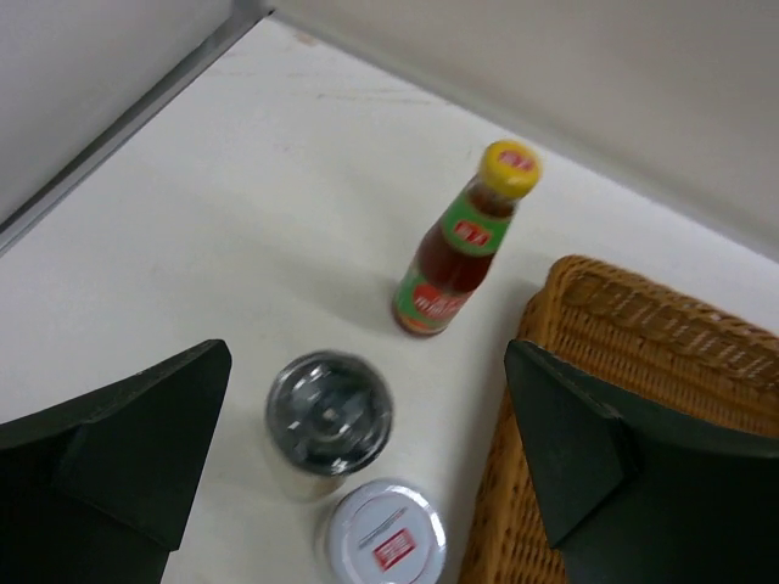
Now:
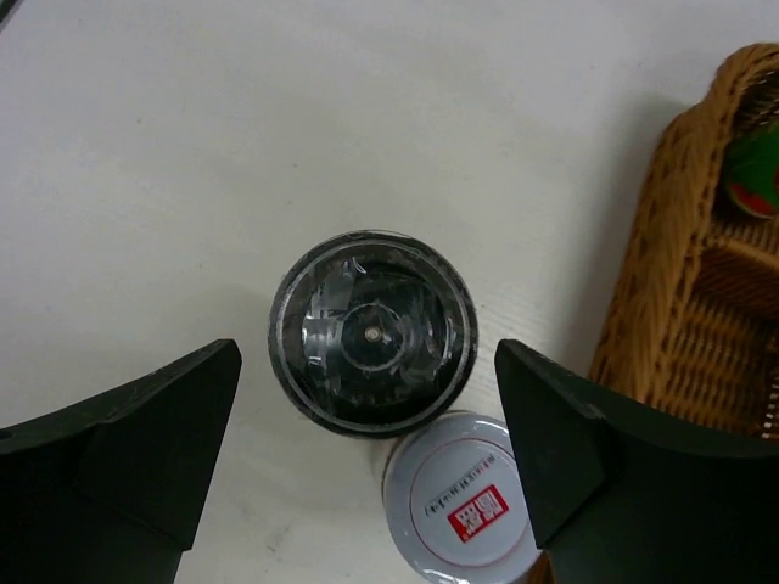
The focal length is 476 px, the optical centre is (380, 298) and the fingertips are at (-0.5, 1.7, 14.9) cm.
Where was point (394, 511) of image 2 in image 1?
[335, 546]
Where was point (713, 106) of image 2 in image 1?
[549, 290]
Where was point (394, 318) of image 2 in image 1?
[343, 404]
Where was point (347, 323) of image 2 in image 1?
[315, 405]
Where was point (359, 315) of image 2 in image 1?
[322, 401]
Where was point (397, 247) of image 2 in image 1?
[347, 362]
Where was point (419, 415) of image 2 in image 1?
[354, 463]
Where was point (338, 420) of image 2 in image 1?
[305, 462]
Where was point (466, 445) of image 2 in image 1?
[387, 499]
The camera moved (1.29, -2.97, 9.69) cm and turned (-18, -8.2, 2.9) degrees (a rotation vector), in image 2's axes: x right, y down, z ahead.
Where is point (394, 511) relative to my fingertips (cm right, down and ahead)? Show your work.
Same point in image 1: (335, 546)
Lens distortion: small
With the camera's turn undone = (335, 546) rotated by (18, 8.2, -2.9) degrees = (413, 378)
Parallax in y = 378 − 511 = -133 px
Pixels from centre = 378 − 298 = 80 px
Depth = (focal length × move down − pixels from centre × move ahead) / parallax = (476 × (-2.97) − 80 × 9.69) / (-133) = (-1413.72 − 775.2) / (-133) = -2188.92 / (-133) = 16.5 cm
Right of the camera = (x − centre x) × depth / focal length = (394 − 380) × 16.5 / 476 = 0.5 cm
Down from the camera = (y − centre y) × depth / focal length = (511 − 298) × 16.5 / 476 = 7.4 cm
Offset = (right, down, depth) − fingertips = (0.5, 7.4, 16.5) − (-0.5, 1.7, 14.9) = (1.0, 5.7, 1.6) cm
Between the fingers? no
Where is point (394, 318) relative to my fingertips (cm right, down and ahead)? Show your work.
Same point in image 1: (343, 404)
Lens distortion: small
With the camera's turn undone = (343, 404) rotated by (18, 8.2, -2.9) degrees = (413, 252)
Parallax in y = 252 − 318 = -66 px
Pixels from centre = 252 − 298 = -46 px
Depth = (focal length × move down − pixels from centre × move ahead) / parallax = (476 × (-2.97) − (-46) × 9.69) / (-66) = (-1413.72 − (-445.74)) / (-66) = -967.98 / (-66) = 14.7 cm
Right of the camera = (x − centre x) × depth / focal length = (394 − 380) × 14.7 / 476 = 0.4 cm
Down from the camera = (y − centre y) × depth / focal length = (318 − 298) × 14.7 / 476 = 0.6 cm
Offset = (right, down, depth) − fingertips = (0.4, 0.6, 14.7) − (-0.5, 1.7, 14.9) = (0.9, -1.1, -0.2) cm
Between the fingers? maybe
